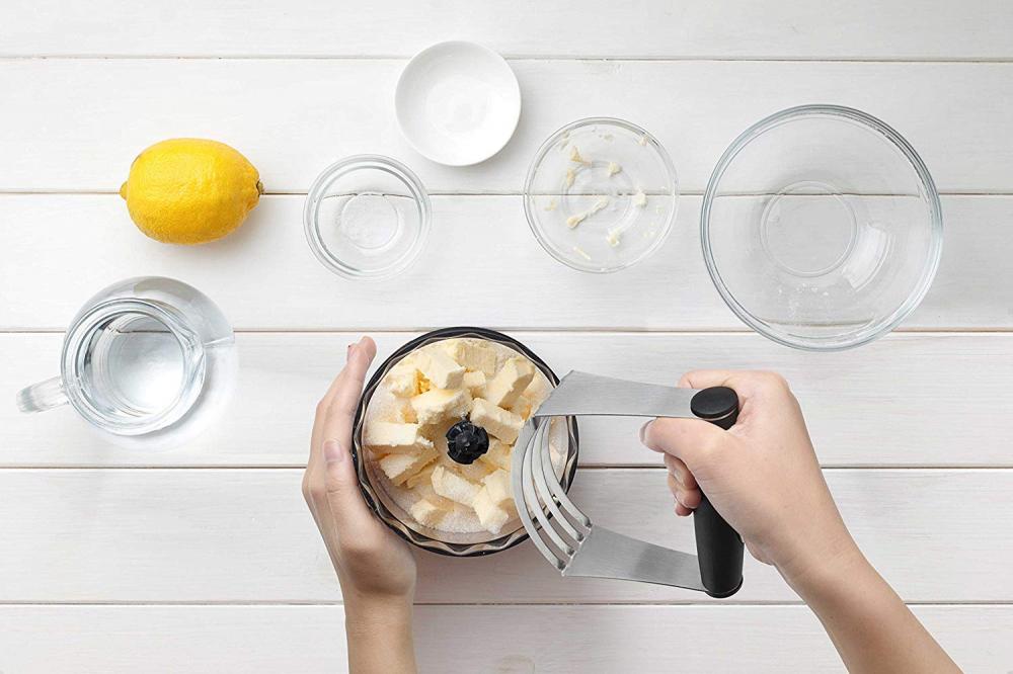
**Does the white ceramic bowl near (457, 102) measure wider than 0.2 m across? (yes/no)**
No.

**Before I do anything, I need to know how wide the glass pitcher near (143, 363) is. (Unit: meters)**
About 0.143 m.

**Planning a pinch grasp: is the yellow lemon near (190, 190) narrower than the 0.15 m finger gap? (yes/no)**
Yes.

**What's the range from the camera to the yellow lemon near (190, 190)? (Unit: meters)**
About 0.743 m.

